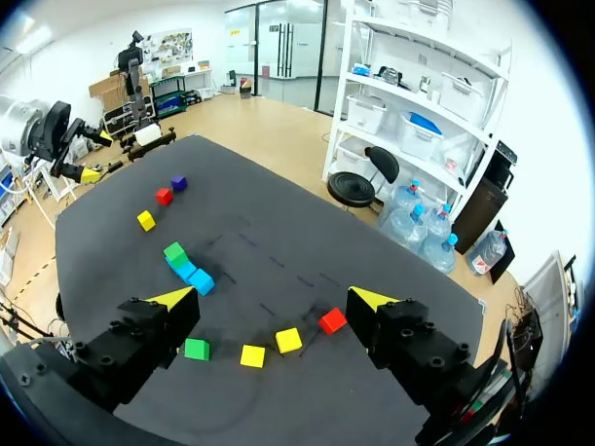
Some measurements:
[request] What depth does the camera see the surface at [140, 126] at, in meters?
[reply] 1.671 meters
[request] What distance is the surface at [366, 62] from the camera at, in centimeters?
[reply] 127.8 centimeters
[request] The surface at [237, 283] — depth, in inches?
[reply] 13.4 inches
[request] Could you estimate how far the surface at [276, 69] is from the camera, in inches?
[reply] 118.5 inches
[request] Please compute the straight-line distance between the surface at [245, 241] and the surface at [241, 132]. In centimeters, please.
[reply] 235.5 centimeters
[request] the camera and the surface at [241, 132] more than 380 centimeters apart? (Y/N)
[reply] N
